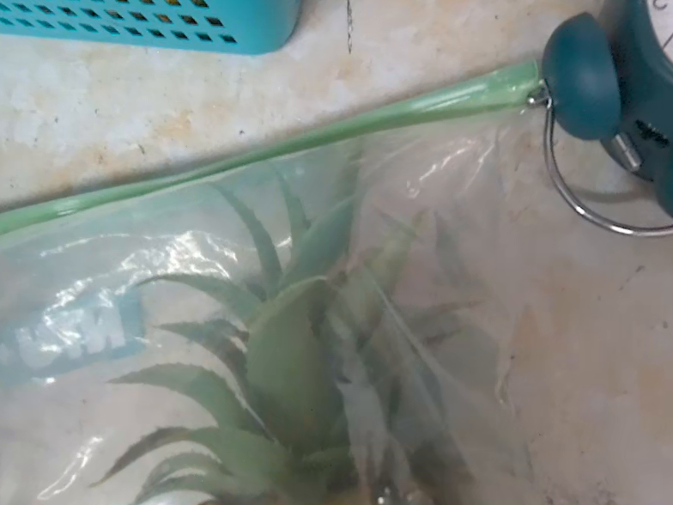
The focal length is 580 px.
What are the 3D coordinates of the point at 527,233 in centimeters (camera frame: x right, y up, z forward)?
(6.9, 0.5, 21.5)

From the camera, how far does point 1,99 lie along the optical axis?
27.1 cm

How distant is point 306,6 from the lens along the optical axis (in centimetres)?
26.0

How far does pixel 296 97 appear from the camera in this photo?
247 mm

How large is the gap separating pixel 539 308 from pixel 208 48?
168 millimetres

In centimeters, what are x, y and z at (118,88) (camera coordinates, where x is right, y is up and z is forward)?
(-9.9, 6.8, 26.3)

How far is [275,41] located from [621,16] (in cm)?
12.7

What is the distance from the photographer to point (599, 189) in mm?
216

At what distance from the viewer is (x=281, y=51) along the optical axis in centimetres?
25.5

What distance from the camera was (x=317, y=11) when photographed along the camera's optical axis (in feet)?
0.85

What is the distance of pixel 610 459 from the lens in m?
0.19

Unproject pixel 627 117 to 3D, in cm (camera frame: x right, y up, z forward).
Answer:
(9.0, 3.8, 18.8)

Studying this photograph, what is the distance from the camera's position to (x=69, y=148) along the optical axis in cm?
25.7

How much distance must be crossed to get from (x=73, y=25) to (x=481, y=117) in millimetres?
176

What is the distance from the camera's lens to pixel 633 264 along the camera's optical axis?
0.21 m
